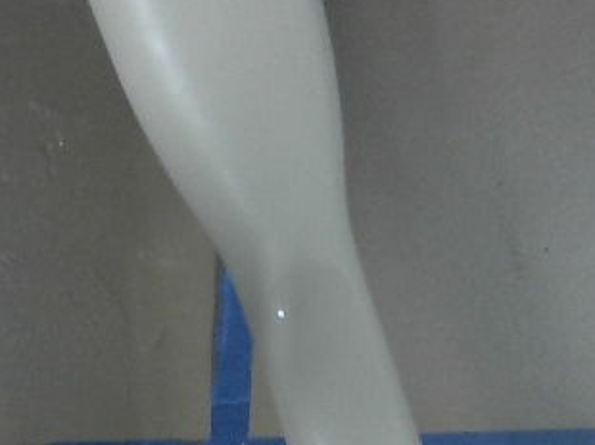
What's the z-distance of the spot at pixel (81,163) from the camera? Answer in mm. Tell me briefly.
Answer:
Roughly 201 mm.
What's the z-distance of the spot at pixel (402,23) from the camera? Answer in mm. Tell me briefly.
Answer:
Roughly 205 mm.
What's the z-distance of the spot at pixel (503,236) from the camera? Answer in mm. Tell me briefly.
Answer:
Roughly 226 mm.
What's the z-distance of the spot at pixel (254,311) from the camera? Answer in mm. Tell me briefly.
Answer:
Roughly 158 mm.
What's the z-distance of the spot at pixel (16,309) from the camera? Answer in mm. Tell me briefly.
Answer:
Roughly 207 mm.
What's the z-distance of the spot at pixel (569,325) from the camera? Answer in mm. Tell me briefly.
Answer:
Roughly 236 mm.
